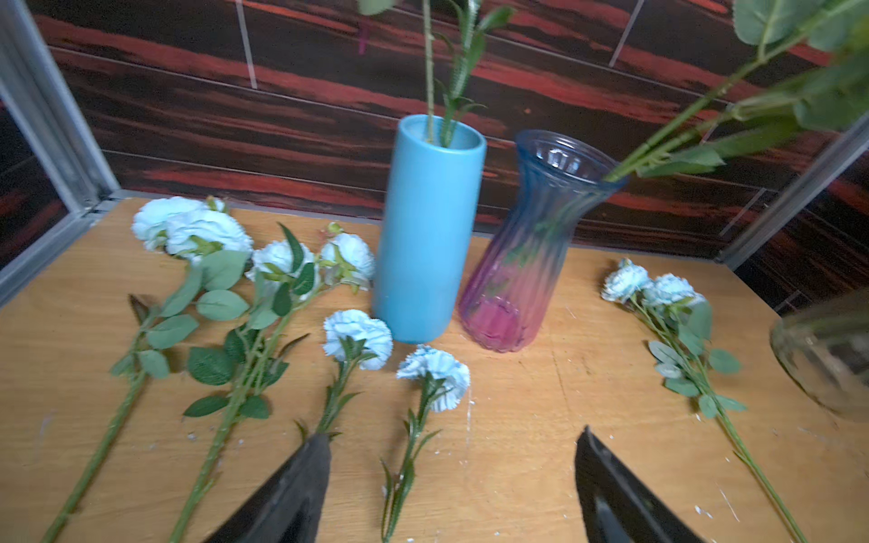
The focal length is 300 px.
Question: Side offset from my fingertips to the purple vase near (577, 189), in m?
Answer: right: 0.103 m

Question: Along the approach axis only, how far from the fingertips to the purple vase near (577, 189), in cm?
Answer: 17.6 cm

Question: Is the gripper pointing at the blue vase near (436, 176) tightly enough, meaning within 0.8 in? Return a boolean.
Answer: false

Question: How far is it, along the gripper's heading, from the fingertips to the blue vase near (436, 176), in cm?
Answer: 17.5 cm

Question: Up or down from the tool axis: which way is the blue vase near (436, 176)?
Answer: up

